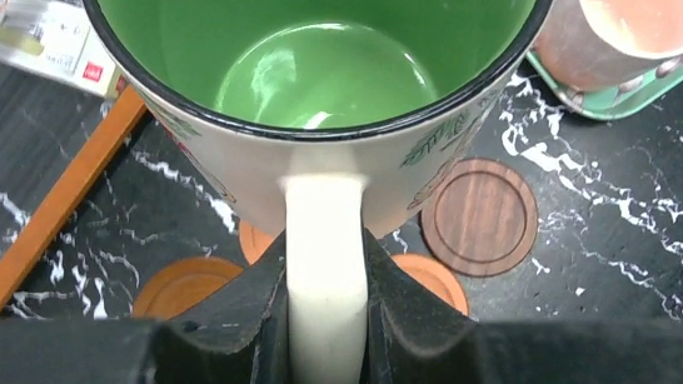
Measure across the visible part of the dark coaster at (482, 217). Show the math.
Physical span ~ 8.8 cm
Edges: (449, 267), (517, 174)
Apparent span = sqrt((517 - 449)**2 + (267 - 174)**2) = 115 px
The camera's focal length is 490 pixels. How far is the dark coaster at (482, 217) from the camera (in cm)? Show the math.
Depth = focal length * physical span / apparent span = 490 * 8.8 / 115 = 37.5 cm
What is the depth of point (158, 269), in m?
0.375
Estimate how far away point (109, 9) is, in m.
0.108
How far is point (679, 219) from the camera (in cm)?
37.4
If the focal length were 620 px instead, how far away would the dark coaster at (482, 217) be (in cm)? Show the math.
Depth = focal length * physical span / apparent span = 620 * 8.8 / 115 = 47.4 cm
